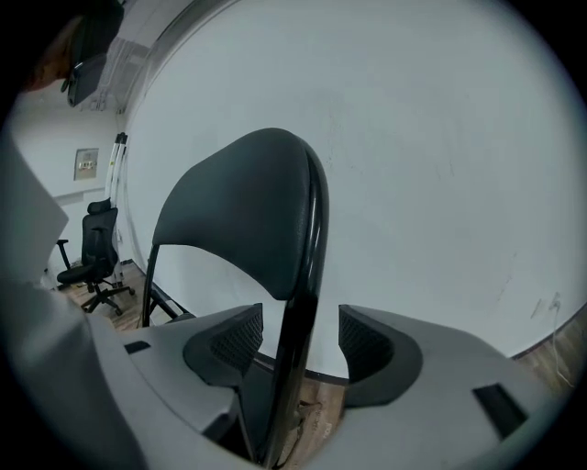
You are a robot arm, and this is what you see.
Distance from camera to the point at 376,172: does it exceed 100 mm?
Yes.

Depth estimate for the point at 418,179, please.
171 mm.

What's the camera's distance to the point at 375,233?
202 mm.

What depth does the camera see the point at 380,123 at?
180 mm.

Give me the depth of the point at 401,179.
182 mm.

Guess how far the point at 327,159 is from the lens.
217 mm.

Camera-to-point at 398,178 range?
184 mm.

Estimate, in the real 3D scene, the distance from the point at 398,178 to the point at 375,233.
98 mm.

